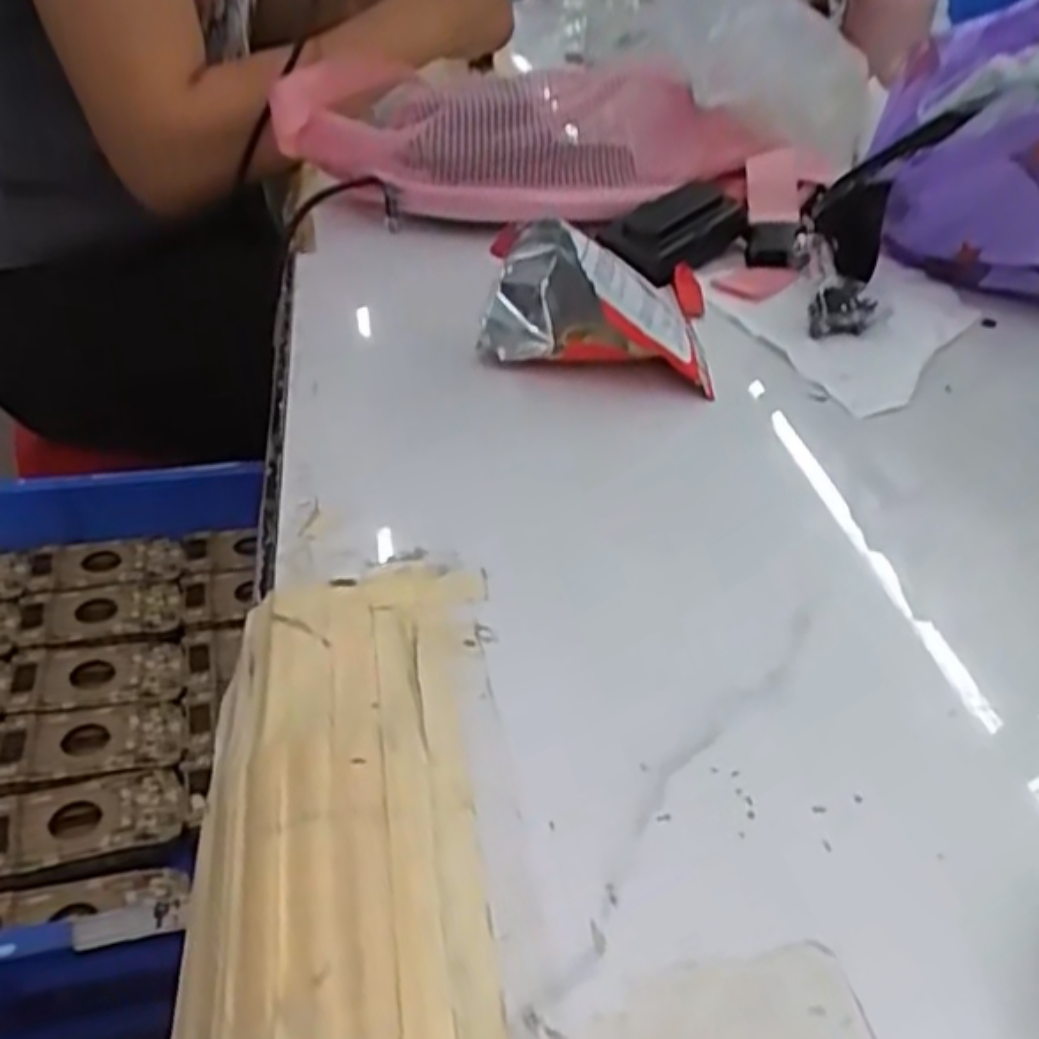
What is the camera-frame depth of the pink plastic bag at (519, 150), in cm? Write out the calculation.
Edges: (273, 134), (769, 147)
Real size across the view ≈ 31.7 cm
Size in the image = √((769 - 273)² + (147 - 134)²) = 496 px
Focal length ≈ 1000 px
Distance = focal length · real size / size in the image = 1000 · 31.7 / 496 = 63.9 cm
